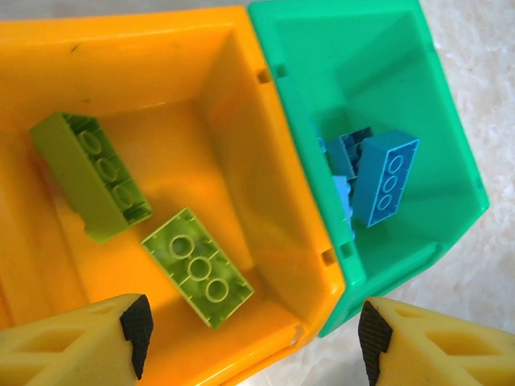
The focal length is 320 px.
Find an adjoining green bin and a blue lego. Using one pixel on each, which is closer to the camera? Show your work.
Adjoining green bin: pixel (355, 64), depth ≈ 23.6 cm
Blue lego: pixel (389, 152), depth ≈ 19.6 cm
Depths: 19.6 < 23.6
Answer: blue lego
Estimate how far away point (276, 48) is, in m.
0.148
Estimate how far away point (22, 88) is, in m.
0.126
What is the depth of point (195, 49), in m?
0.147
